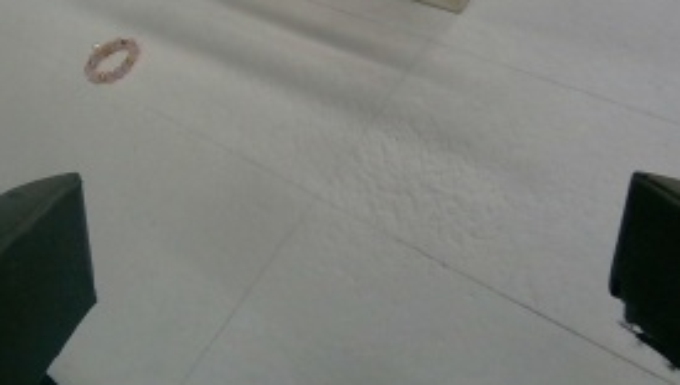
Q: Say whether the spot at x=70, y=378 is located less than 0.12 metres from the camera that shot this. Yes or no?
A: no
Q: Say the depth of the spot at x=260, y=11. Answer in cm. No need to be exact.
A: It's about 27 centimetres away.
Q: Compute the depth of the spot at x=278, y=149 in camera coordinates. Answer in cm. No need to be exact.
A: Roughly 23 centimetres.
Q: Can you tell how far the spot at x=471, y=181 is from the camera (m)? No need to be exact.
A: 0.21 metres, roughly.
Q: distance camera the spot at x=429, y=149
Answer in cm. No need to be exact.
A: Approximately 22 centimetres.
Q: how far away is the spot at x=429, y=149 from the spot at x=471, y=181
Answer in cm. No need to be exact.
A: Roughly 2 centimetres.
